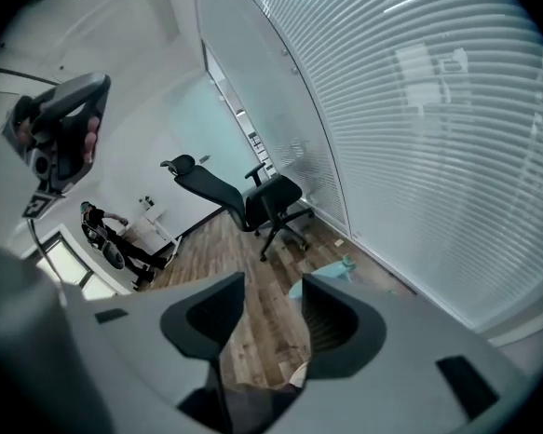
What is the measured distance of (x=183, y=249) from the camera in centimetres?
219.2

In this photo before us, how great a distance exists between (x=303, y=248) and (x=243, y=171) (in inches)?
72.48

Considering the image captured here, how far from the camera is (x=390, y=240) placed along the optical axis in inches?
23.48

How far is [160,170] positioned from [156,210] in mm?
689

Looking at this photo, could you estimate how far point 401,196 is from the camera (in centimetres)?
41.4

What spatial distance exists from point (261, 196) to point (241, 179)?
5.694ft

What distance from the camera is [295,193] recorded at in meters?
0.98

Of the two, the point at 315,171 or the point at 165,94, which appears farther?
the point at 165,94

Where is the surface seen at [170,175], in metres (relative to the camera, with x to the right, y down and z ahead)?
(-1.721, -0.682, 2.040)

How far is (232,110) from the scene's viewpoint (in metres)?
1.93

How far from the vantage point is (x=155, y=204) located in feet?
6.90

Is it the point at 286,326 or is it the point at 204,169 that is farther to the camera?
the point at 204,169

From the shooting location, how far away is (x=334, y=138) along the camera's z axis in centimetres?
56.0

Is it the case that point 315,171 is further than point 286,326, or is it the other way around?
point 315,171

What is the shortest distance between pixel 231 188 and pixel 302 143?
719 mm

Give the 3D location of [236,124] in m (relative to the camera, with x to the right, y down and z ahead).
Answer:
(-0.602, -1.549, 2.041)

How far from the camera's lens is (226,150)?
216.6cm
